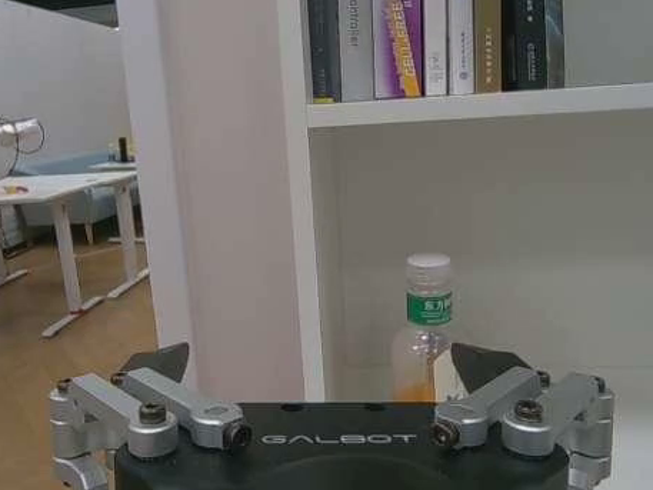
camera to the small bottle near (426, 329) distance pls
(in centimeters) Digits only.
51.8

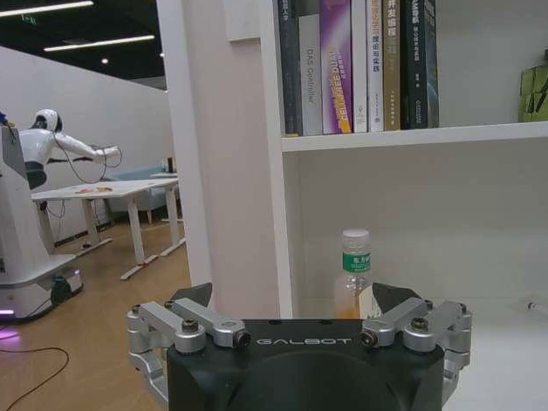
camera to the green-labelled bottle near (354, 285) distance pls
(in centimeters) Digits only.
50.4

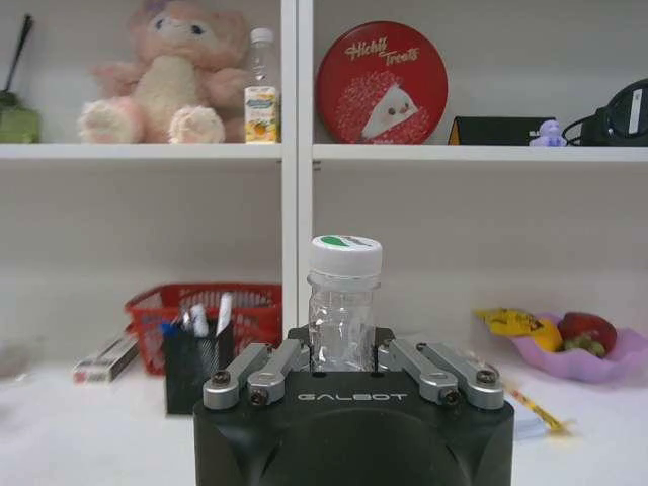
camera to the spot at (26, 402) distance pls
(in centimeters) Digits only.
54.0

